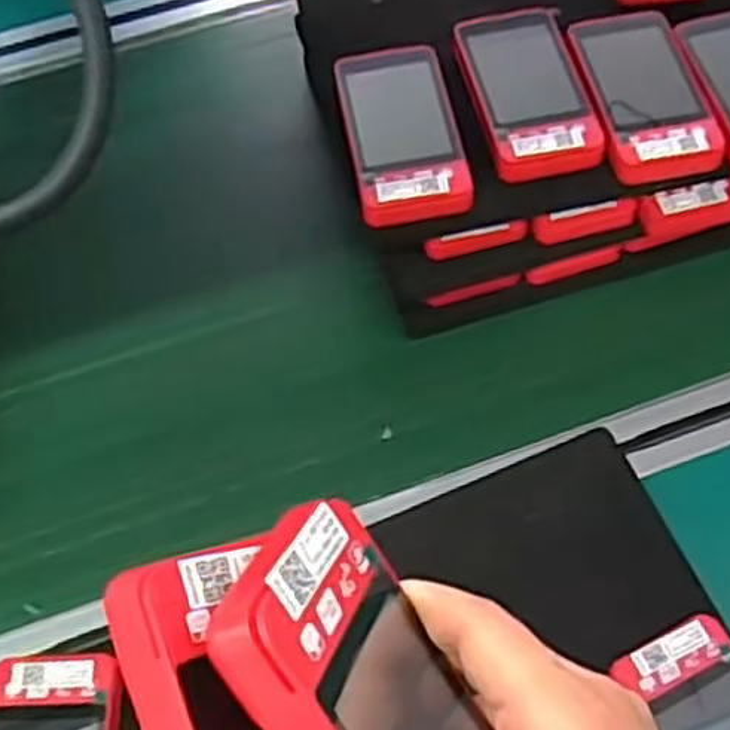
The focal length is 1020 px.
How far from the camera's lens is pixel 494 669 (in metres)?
0.252

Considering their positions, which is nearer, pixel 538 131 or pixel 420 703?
pixel 420 703

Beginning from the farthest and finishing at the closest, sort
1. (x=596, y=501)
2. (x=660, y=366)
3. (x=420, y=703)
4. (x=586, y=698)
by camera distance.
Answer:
(x=660, y=366) → (x=596, y=501) → (x=420, y=703) → (x=586, y=698)

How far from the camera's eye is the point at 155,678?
0.232m

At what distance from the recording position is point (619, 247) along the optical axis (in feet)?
2.042

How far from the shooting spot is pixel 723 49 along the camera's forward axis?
1.995ft

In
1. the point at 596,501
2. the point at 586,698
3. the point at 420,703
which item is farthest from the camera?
the point at 596,501

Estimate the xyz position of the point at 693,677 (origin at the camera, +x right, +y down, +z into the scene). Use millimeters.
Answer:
(160, 152, 477)

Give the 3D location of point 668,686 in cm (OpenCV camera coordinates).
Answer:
(14.7, 15.6, 47.6)

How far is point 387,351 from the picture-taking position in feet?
2.209

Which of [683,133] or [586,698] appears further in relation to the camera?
[683,133]

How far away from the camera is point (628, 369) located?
641 millimetres

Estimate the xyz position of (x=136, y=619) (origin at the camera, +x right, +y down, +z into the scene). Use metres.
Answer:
(-0.053, 0.060, 0.236)

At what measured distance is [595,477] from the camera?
1.786ft

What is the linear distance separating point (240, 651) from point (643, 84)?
2.257 feet

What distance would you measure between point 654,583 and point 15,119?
549mm

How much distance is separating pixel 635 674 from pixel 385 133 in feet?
1.065

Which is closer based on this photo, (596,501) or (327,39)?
(596,501)

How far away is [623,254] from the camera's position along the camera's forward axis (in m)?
0.624

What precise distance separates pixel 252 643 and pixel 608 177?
42.6 centimetres

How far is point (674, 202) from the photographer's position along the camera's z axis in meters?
0.586

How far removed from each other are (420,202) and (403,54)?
103 mm

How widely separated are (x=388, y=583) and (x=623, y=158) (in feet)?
1.218
